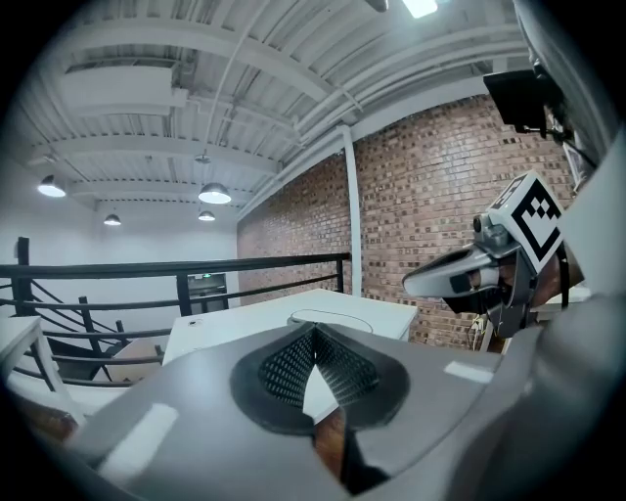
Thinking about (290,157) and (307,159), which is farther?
(290,157)

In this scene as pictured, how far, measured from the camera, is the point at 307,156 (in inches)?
81.25

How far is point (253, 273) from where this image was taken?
424.2cm

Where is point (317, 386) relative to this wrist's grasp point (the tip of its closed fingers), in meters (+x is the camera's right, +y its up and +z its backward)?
(0.002, -0.199, -0.105)

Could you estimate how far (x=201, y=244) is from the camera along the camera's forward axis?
15.144 feet

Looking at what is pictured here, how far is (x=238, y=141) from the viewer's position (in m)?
2.104

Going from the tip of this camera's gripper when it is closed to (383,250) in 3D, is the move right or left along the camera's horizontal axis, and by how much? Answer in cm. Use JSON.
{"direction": "right", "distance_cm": 71.4}

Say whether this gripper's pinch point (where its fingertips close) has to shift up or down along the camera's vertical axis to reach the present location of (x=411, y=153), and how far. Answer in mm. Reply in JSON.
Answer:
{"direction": "up", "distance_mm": 985}

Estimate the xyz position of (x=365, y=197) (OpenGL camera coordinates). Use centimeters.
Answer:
(59.0, 58.4, -153.4)

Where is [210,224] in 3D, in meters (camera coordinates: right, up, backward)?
(-3.770, 0.936, -4.829)

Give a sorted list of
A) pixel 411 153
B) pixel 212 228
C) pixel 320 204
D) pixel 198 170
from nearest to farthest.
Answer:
pixel 411 153
pixel 320 204
pixel 198 170
pixel 212 228

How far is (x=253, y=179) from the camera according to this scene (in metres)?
3.602

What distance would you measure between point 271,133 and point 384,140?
152.9 cm

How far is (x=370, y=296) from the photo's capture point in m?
1.515

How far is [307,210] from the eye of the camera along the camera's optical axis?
229.1 centimetres

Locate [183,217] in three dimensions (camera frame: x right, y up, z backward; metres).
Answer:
(-4.500, 1.119, -4.138)

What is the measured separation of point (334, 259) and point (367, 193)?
0.822 m

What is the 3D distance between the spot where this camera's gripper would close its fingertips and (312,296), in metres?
0.702

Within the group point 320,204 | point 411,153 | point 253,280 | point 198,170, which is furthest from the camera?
point 253,280

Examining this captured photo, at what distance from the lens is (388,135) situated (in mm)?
1248

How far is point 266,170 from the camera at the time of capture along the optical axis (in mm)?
2689

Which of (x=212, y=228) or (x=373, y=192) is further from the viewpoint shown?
(x=212, y=228)

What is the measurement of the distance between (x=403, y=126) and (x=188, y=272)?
2.216 meters

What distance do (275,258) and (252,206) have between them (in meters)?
3.673

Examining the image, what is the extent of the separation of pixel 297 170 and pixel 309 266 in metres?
1.694

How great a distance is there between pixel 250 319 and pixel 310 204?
199.0cm
